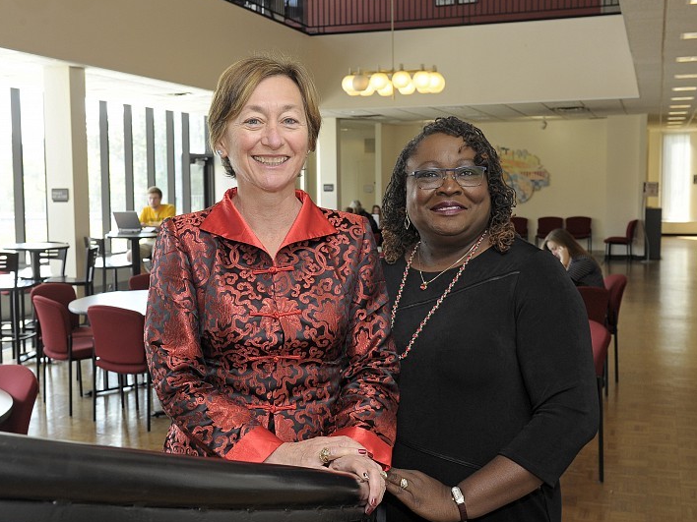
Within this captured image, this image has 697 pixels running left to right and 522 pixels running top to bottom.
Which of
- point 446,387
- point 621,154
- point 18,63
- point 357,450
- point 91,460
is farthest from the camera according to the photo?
point 621,154

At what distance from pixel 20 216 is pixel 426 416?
12507 millimetres

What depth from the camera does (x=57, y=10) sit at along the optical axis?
927cm

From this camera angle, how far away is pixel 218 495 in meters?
1.05

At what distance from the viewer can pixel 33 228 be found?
13353 mm

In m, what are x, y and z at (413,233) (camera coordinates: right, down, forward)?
(0.16, -0.07, 2.00)

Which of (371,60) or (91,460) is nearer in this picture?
(91,460)

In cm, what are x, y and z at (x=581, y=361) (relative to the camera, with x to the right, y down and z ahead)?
(47, 20, 170)

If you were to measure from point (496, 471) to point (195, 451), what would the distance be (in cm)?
59

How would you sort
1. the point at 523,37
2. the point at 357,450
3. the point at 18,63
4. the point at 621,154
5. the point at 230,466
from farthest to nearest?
the point at 621,154 > the point at 523,37 > the point at 18,63 > the point at 357,450 > the point at 230,466

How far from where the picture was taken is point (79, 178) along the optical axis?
10.7m

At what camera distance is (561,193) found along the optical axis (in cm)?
2052

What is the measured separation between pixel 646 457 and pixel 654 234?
15634 millimetres

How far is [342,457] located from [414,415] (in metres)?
0.38

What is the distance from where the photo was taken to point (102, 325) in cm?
581

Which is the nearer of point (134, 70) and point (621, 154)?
point (134, 70)

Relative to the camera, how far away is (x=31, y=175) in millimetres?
13250

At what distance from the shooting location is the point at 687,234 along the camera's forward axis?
27.5 metres

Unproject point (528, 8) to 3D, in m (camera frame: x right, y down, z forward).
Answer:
(3.69, -5.22, 17.36)

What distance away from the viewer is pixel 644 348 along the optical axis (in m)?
9.35

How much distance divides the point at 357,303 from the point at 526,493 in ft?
1.66

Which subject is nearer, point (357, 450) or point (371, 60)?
point (357, 450)

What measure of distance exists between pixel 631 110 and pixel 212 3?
31.8 feet
